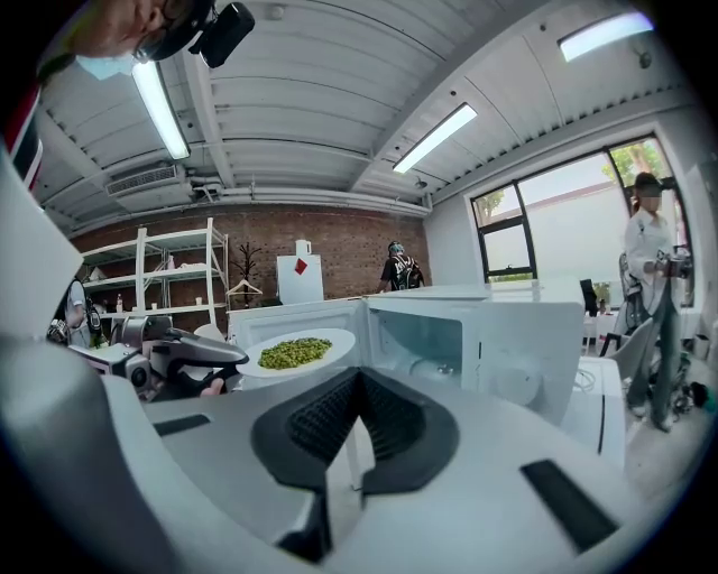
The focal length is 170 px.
the point at column 261, row 204 camera distance: 2.28 m
the point at column 277, row 246 depth: 2.35 m
estimated depth of the point at column 318, row 129: 1.45 m
the point at column 297, row 286 range from camera: 1.88 m
